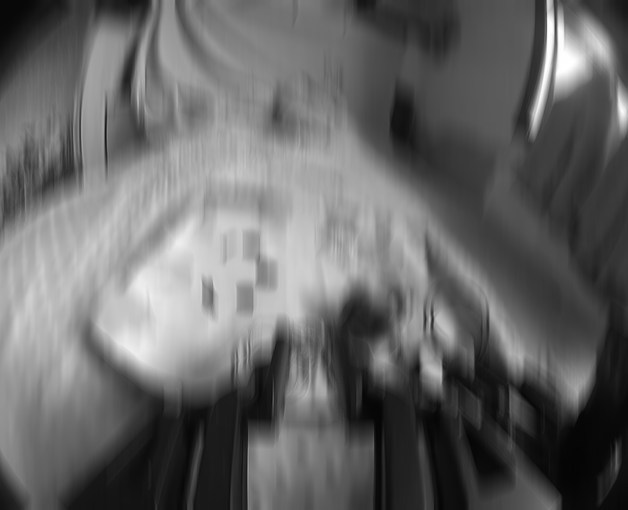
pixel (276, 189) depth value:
0.406 meters.
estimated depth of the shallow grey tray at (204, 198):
0.281 meters.
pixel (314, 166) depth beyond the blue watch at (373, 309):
0.421 meters.
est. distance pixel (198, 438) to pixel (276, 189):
0.401 meters.
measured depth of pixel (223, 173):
0.371 meters.
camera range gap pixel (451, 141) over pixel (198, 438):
1.078 meters.
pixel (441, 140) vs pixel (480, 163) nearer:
Pixel (480, 163).
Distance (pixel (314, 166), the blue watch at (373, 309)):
0.530 meters.
